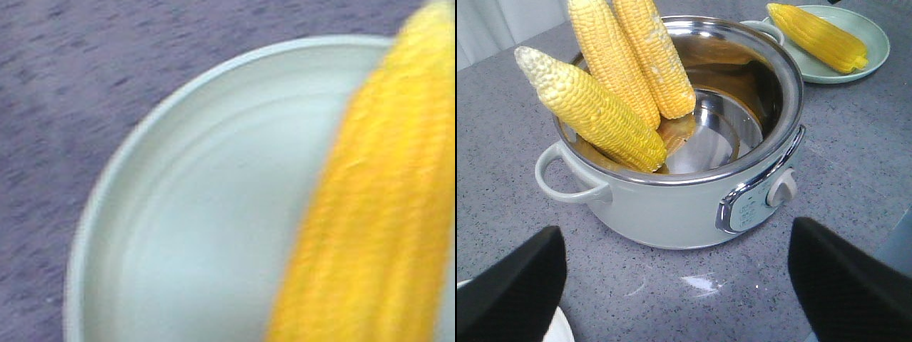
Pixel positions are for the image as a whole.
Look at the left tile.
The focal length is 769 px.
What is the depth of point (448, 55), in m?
0.25
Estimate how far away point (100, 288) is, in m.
0.26
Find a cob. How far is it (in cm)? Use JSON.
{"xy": [368, 269], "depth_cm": 23.0}
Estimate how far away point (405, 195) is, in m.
0.23
